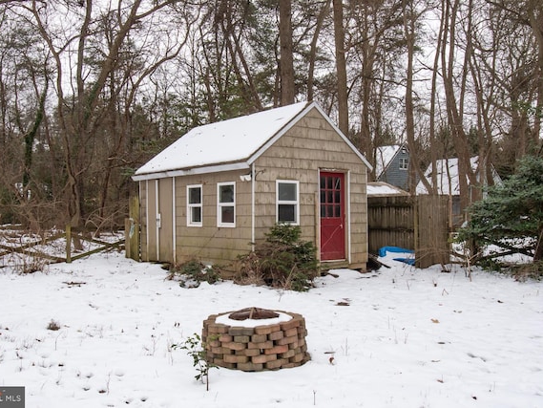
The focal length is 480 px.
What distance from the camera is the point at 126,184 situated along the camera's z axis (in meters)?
23.9

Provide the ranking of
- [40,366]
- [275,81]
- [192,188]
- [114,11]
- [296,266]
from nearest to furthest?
1. [40,366]
2. [296,266]
3. [192,188]
4. [114,11]
5. [275,81]

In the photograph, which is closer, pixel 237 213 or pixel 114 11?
pixel 237 213

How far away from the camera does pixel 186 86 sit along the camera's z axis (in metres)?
23.5

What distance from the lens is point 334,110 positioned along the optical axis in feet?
92.4

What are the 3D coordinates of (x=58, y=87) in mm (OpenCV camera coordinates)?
(-7181, -3927, 16239)

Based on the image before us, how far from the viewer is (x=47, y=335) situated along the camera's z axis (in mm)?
6200

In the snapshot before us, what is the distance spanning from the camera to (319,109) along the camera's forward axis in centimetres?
1166

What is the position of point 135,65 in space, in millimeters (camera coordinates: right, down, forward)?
(-5754, -5873, 20479)

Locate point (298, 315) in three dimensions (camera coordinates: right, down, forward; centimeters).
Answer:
(30, 127, 553)

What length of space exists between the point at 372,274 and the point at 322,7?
12995 mm

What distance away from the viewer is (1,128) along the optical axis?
26.9m

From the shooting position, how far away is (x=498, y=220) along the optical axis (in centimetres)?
1071

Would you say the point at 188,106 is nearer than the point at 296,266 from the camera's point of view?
No

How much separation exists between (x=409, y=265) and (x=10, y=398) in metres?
10.4

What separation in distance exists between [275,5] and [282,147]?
40.0ft

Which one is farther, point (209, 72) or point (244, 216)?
point (209, 72)

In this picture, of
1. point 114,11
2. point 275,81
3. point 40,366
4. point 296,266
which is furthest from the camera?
point 275,81

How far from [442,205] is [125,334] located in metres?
9.11

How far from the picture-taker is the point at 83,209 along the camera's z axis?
18.0 m

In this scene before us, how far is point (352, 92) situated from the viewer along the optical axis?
2646cm

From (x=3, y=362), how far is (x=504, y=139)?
2955 cm

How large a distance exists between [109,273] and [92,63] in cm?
1334
